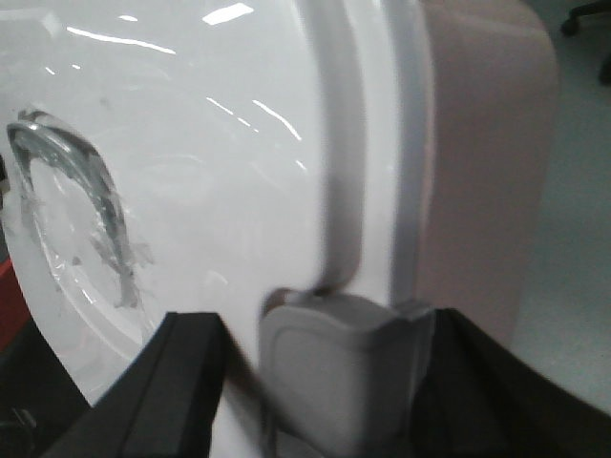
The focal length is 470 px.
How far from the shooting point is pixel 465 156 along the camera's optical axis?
94 mm

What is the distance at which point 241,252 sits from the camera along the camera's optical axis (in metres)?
0.11

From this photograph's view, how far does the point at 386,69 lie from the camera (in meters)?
0.08

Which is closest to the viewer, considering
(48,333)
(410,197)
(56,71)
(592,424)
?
(592,424)

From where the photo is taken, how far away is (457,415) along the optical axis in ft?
0.25

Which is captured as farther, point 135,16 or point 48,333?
point 48,333

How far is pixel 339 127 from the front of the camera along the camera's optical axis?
0.277ft

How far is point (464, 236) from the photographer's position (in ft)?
0.34

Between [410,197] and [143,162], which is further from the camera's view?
[143,162]

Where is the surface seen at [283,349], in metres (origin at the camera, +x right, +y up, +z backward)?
(-0.004, -0.028, -0.096)

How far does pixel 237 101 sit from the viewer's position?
95 mm

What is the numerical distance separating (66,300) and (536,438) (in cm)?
26.9

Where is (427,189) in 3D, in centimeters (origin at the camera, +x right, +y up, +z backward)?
(2.3, 0.5, -9.0)

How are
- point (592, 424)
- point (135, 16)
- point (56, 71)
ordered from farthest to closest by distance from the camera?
1. point (56, 71)
2. point (135, 16)
3. point (592, 424)

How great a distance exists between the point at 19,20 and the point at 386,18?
13.7cm

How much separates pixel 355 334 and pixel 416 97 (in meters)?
0.04

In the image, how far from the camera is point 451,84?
86 mm

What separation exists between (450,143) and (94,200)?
118 millimetres

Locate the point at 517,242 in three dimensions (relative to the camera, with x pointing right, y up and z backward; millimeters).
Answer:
(58, -8, -129)

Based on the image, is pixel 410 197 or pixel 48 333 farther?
pixel 48 333

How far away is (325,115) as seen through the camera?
0.274ft

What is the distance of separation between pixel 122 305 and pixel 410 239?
135mm
